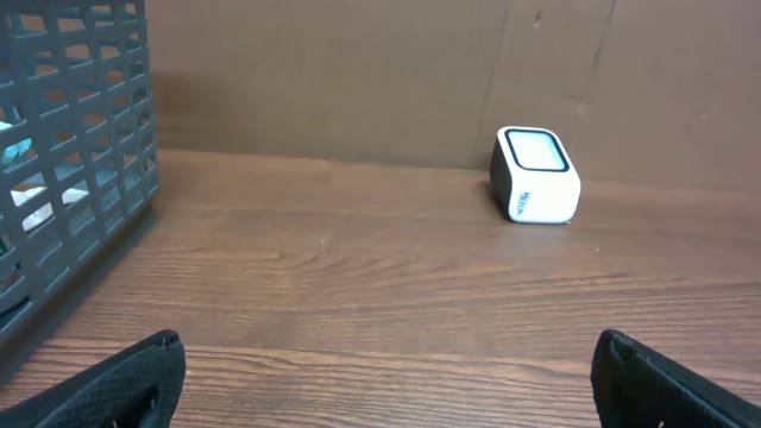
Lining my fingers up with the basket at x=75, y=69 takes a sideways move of 8.2 in left.
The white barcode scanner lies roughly 16.8 in from the fingertips.
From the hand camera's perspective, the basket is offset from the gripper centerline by 1.8 in up.
